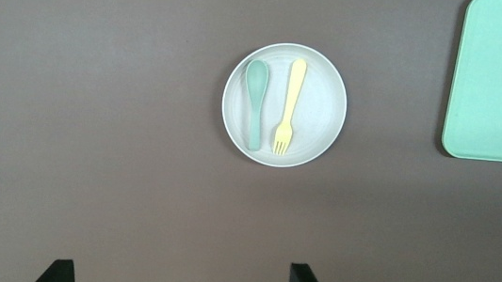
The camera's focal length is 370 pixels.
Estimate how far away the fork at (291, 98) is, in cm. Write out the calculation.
Physical span ≈ 16.2 cm
Edge pixels: (279, 154), (300, 58)
Span in pixels = √((300 - 279)² + (154 - 58)²) = 98 px
Distance = focal length × physical span / span in pixels = 370 × 16.2 / 98 = 61.2 cm
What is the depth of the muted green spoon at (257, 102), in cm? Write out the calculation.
Physical span ≈ 14.7 cm
Edge pixels: (257, 60), (257, 149)
Span in pixels = 149 - 60 = 89 px
Distance = focal length × physical span / span in pixels = 370 × 14.7 / 89 = 61.1 cm
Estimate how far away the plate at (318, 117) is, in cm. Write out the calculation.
Physical span ≈ 20.3 cm
Edge pixels: (222, 105), (346, 105)
Span in pixels = 346 - 222 = 124 px
Distance = focal length × physical span / span in pixels = 370 × 20.3 / 124 = 60.6 cm
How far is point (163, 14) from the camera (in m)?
0.597
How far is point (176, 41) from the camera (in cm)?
60.3
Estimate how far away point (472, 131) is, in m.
0.596
